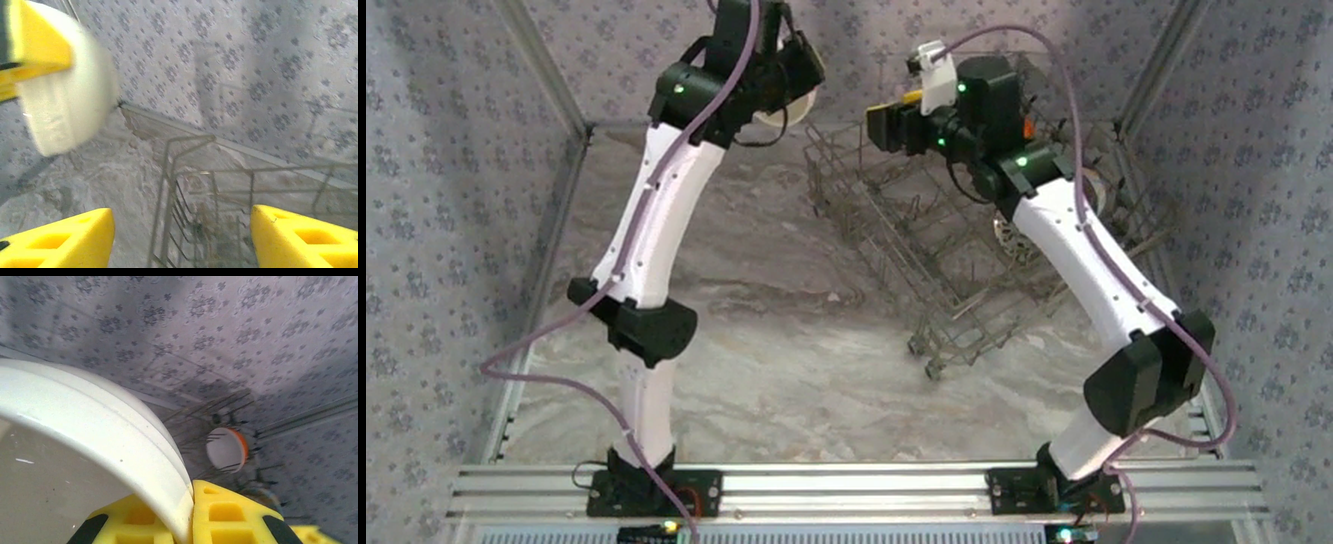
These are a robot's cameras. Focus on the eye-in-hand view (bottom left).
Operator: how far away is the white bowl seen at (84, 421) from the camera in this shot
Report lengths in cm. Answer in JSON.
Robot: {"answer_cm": 5.6}
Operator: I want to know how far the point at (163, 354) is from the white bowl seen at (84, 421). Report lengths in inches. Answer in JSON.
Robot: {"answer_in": 17.3}
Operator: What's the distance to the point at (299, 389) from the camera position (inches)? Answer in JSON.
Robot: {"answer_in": 23.6}
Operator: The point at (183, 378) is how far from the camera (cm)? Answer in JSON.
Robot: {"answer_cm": 55.9}
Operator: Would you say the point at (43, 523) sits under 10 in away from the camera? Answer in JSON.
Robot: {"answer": true}
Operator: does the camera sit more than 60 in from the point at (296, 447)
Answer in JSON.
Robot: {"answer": false}
